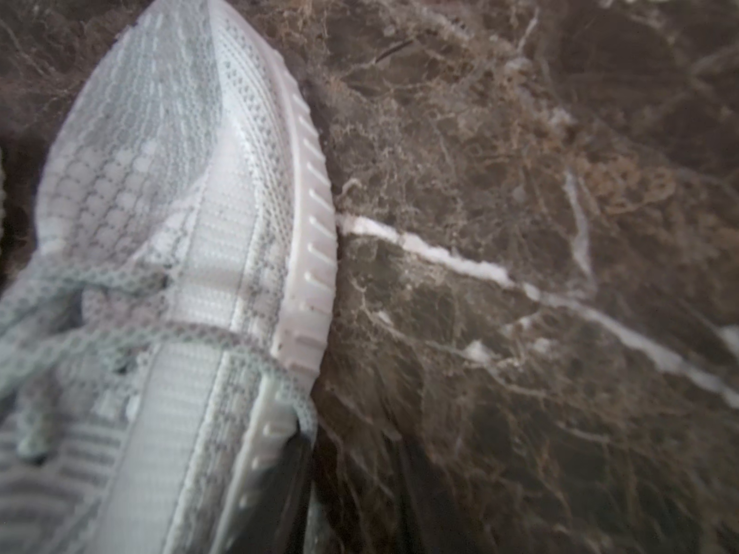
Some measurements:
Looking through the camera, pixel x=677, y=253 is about 105 millimeters away.
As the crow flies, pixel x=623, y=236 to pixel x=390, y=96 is 94 millimeters.
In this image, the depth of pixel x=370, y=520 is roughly 97 millimeters.
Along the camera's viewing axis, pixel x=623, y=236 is 107 millimeters out.
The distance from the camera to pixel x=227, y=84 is 95 millimeters.
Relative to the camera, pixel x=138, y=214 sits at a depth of 97 millimeters.
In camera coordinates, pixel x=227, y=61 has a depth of 95 millimeters.
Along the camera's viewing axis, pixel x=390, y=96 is 124 millimeters out.
